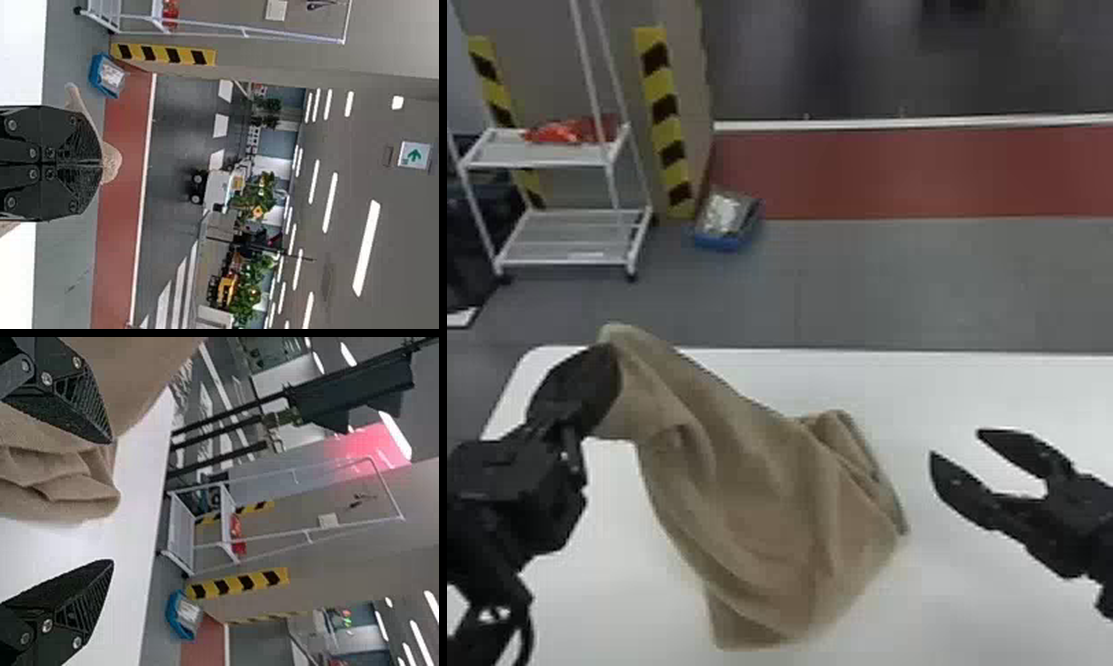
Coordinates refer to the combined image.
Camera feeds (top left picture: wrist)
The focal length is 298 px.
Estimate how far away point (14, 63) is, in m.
0.520
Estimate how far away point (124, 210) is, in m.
2.855
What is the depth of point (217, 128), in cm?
709.0
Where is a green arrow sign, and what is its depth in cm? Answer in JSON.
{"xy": [413, 156], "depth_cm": 262.9}
